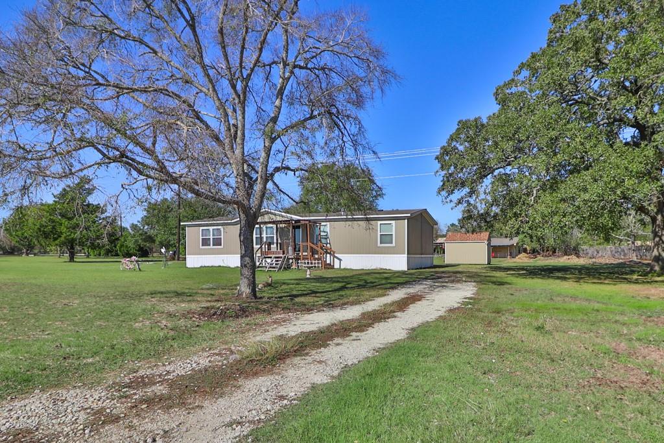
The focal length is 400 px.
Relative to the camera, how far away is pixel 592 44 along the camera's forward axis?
15.3 meters

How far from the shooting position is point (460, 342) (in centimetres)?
563

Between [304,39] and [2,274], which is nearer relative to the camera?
[304,39]

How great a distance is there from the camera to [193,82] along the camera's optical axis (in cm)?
1021

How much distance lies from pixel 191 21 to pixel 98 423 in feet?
30.4

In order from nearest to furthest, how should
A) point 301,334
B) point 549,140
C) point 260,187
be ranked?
point 301,334, point 260,187, point 549,140

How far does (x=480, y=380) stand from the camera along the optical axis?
13.3 feet

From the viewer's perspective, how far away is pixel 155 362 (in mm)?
4797

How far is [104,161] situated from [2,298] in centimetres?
526

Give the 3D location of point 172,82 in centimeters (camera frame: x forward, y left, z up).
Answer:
(1042, 420, 365)

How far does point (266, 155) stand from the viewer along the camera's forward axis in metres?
10.1

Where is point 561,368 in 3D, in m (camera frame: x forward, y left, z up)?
(4.50, -2.60, -1.66)

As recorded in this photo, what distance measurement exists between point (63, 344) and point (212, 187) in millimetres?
3785

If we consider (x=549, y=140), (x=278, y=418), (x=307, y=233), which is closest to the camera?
(x=278, y=418)

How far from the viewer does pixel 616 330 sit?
21.1 ft

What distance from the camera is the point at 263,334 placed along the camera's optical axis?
632 centimetres

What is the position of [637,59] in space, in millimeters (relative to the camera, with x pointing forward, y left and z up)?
(13750, -10574, 5618)

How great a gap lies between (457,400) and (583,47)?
56.8 ft

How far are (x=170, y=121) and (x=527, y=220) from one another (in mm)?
13333

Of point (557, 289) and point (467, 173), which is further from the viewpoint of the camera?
point (467, 173)

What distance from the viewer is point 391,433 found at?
2941 mm

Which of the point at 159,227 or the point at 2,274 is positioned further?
the point at 159,227

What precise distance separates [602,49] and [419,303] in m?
13.4
